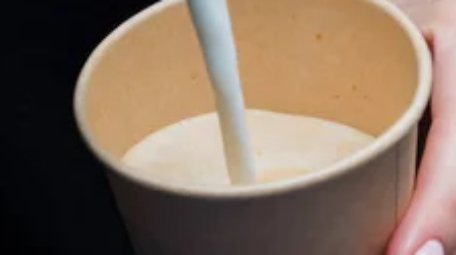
(1) distance from camera to the paper cup rim?
Solution: 42.4 centimetres
(2) Which lies at a shorter distance from the camera: the surface at (317, 144) or the surface at (94, 243)?
Solution: the surface at (317, 144)
(3) Tell me the distance between the camera and the surface at (205, 209).
Solution: 42.9 centimetres
(4) what is distance between the surface at (205, 209) and the paper cup rim at pixel (298, 181)
Solution: 2.3 centimetres
(5) I need to know if the surface at (157, 49) is closer than 20 centimetres to the camera.
Solution: no
